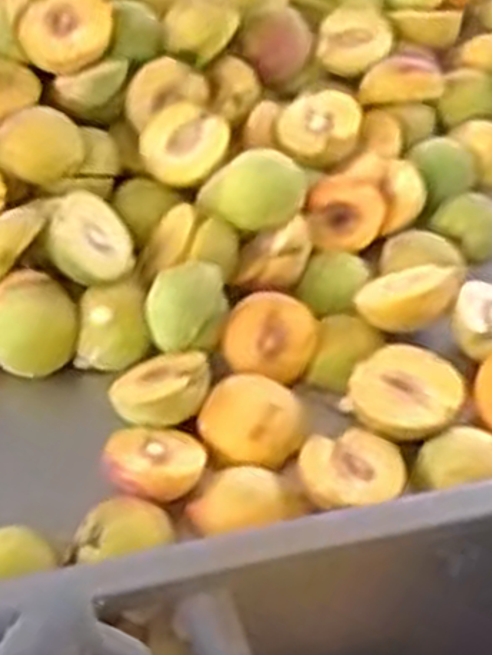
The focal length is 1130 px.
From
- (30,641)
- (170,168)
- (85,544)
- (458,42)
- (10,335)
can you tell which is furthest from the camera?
(458,42)

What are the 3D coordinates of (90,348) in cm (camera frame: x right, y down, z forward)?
(-10.2, 1.4, 73.6)

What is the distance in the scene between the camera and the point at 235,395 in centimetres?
68.8

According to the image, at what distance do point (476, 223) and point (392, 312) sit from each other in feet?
0.435

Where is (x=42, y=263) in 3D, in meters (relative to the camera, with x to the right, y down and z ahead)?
(-0.140, -0.044, 0.770)

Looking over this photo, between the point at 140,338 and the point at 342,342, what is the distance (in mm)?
131

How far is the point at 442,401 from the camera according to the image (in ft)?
2.252

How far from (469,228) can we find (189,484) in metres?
0.303

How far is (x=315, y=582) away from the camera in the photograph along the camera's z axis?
1015mm

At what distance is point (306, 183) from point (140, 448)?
0.237 metres

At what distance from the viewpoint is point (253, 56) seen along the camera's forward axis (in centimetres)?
90.4

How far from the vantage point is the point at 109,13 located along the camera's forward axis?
84.7 cm

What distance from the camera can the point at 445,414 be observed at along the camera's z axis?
26.90 inches

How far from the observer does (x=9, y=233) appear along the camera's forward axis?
71.7 centimetres

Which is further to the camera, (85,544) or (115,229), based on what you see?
(115,229)

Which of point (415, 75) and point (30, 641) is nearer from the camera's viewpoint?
point (30, 641)

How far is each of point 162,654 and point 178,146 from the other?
380mm

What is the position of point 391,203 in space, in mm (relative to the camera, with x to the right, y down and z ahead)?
(101, -86, 814)

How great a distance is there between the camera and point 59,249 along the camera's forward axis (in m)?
0.720

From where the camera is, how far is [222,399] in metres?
0.693

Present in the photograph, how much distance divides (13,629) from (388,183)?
0.545 m

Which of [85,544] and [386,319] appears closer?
[85,544]

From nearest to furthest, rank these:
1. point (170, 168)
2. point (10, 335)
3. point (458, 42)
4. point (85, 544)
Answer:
point (85, 544) → point (10, 335) → point (170, 168) → point (458, 42)
